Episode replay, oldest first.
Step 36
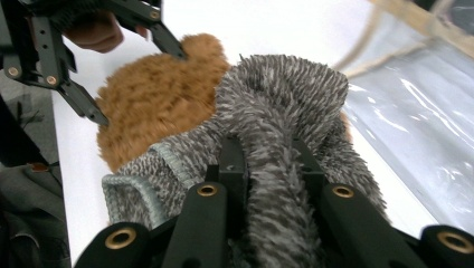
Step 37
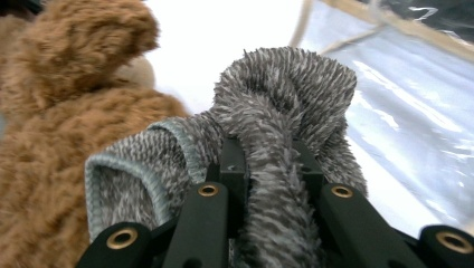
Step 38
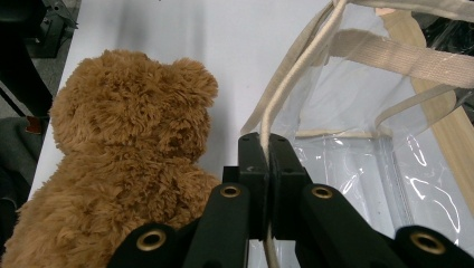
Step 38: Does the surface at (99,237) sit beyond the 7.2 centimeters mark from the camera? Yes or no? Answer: yes
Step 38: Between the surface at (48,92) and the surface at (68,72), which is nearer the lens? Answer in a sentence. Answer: The surface at (68,72) is the nearer one.
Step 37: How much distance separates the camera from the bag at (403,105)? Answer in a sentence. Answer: That's 26 centimeters.
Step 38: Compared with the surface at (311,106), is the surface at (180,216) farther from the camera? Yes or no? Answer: no
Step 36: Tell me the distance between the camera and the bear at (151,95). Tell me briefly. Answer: Close to 17 centimeters.
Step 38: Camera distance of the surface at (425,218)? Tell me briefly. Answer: 28 centimeters, roughly.
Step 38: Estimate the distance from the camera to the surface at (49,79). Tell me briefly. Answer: 111 centimeters or so.
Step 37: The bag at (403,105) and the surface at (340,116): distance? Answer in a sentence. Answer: That's roughly 20 centimeters.
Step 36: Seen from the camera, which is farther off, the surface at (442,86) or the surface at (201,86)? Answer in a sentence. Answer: The surface at (442,86) is the more distant one.
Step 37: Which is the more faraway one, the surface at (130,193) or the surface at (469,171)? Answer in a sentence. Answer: The surface at (469,171) is farther.
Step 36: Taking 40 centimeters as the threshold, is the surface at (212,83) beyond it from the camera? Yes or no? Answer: no
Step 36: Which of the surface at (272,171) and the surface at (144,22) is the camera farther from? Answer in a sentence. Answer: The surface at (144,22) is further.
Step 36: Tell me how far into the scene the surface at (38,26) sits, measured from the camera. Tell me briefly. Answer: Close to 17 centimeters.
